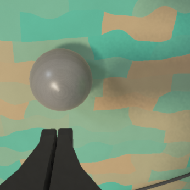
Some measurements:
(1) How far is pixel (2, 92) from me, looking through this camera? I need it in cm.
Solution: Close to 22.5 cm.
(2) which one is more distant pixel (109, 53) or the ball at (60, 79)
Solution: Pixel (109, 53) is the farther one.
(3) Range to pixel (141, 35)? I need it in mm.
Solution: Close to 218 mm.
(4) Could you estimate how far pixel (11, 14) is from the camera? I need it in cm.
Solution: That's 19.5 cm.
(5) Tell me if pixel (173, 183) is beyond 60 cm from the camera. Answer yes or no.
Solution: no
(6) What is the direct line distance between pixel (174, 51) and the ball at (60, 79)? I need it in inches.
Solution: 5.1 in
